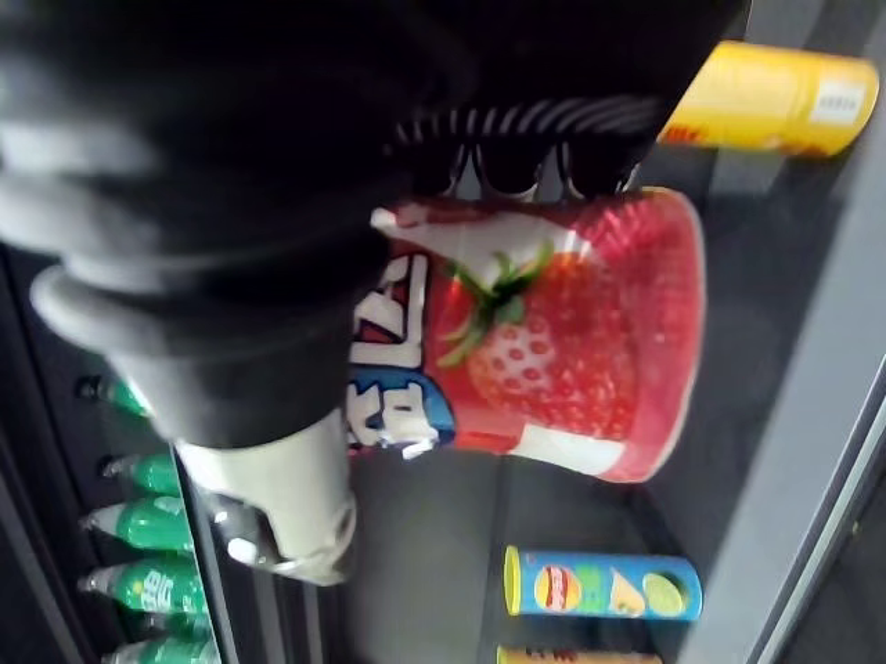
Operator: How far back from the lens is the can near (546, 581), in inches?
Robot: 16.4 in
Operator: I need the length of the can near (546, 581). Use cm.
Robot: 18.1 cm
